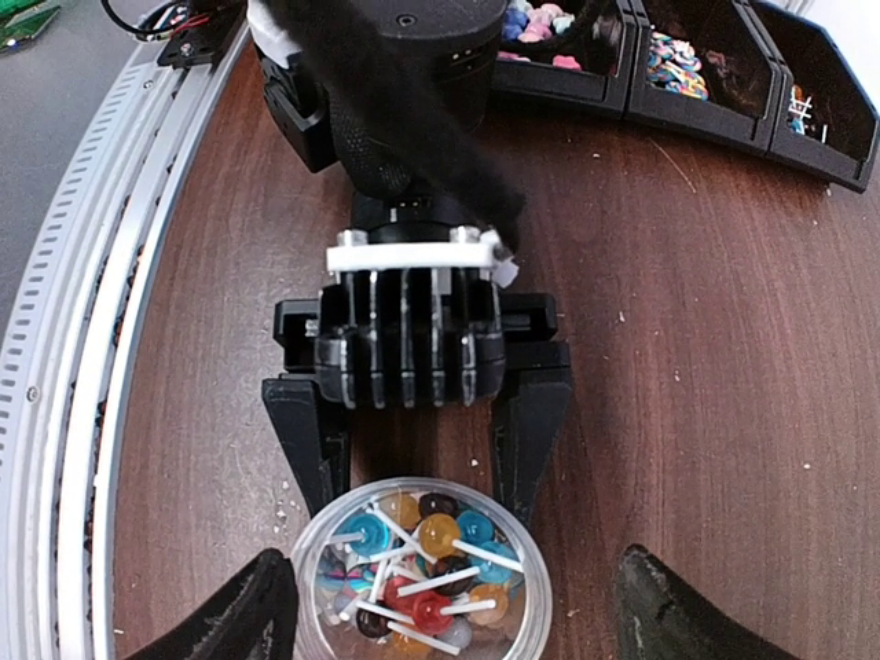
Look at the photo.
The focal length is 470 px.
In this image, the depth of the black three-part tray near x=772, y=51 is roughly 25.3 centimeters.
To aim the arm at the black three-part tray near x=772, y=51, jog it 24.6 centimeters to the right and 17.9 centimeters up.
